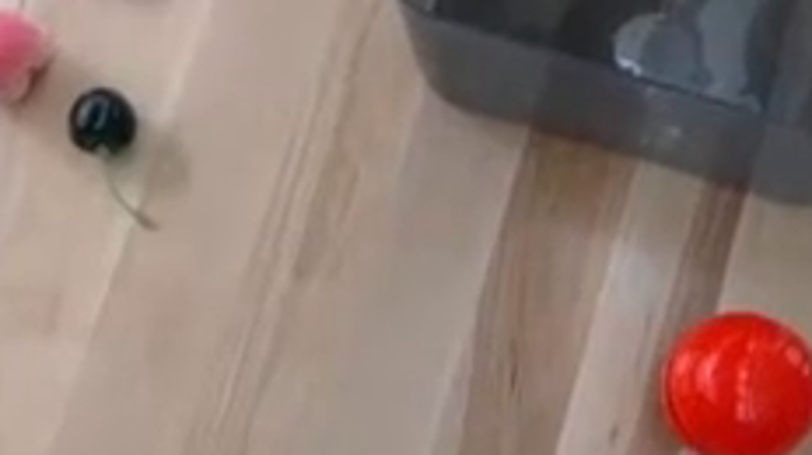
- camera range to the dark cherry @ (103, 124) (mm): 423
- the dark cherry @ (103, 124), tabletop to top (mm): 17
